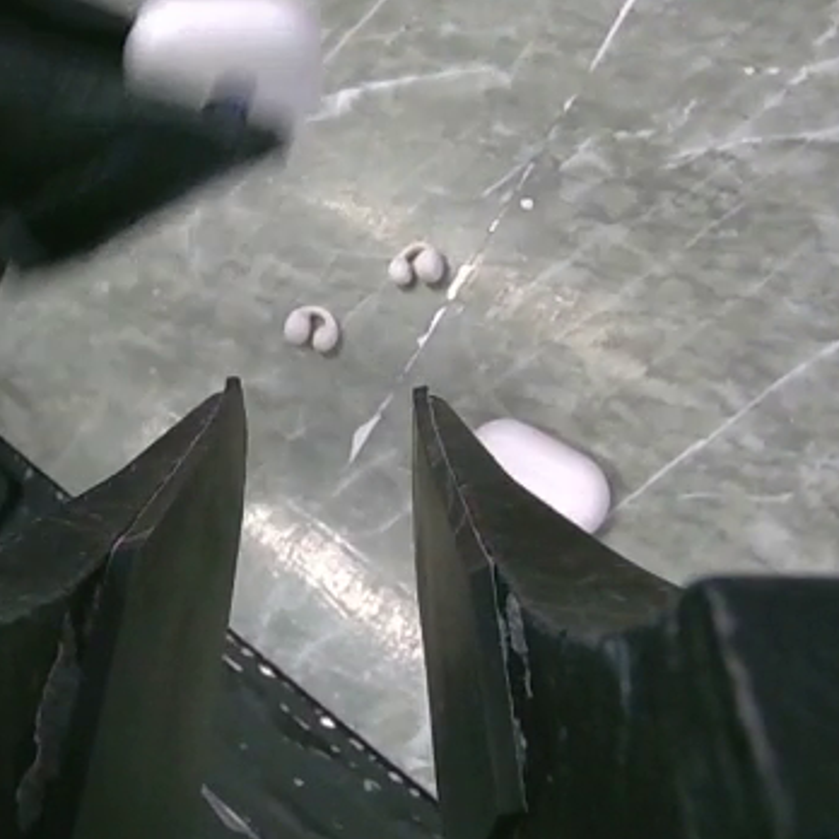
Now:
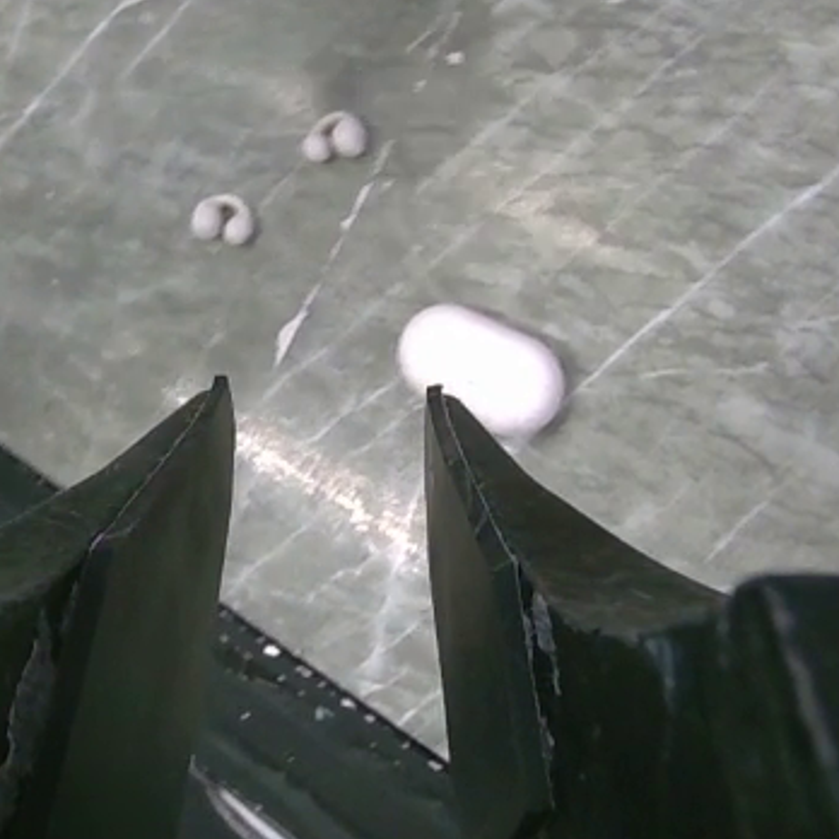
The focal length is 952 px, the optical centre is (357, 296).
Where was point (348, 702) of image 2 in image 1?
[395, 776]
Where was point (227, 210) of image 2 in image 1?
[316, 320]
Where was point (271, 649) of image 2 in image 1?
[327, 721]
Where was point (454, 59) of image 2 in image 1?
[525, 204]
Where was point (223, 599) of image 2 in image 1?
[285, 671]
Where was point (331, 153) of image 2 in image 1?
[413, 277]
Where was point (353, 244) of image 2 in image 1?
[426, 359]
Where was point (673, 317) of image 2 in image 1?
[709, 446]
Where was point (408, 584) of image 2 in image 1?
hidden
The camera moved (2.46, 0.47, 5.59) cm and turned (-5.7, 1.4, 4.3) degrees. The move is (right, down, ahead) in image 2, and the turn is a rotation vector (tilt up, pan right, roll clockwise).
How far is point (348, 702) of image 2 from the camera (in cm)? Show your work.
In image 1: (395, 776)
Lens distortion: small
Without the rotation = (395, 776) rotated by (5.7, -1.4, -4.3) degrees = (401, 659)
Parallax in x = 401 - 348 = 53 px
Pixels from centre = 401 - 357 = 44 px
Depth = (focal length × move right - pixels from centre × move ahead) / parallax = (952 × 2.46 - 44 × 5.59) / 53 = (2341.92 - 245.96) / 53 = 2095.96 / 53 = 39.5 cm
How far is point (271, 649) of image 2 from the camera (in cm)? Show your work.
In image 1: (327, 721)
Lens distortion: small
Without the rotation = (327, 721) rotated by (5.7, -1.4, -4.3) degrees = (333, 614)
Parallax in x = 333 - 271 = 62 px
Pixels from centre = 333 - 357 = -24 px
Depth = (focal length × move right - pixels from centre × move ahead) / parallax = (952 × 2.46 - (-24) × 5.59) / 62 = (2341.92 - (-134.16)) / 62 = 2476.08 / 62 = 39.9 cm
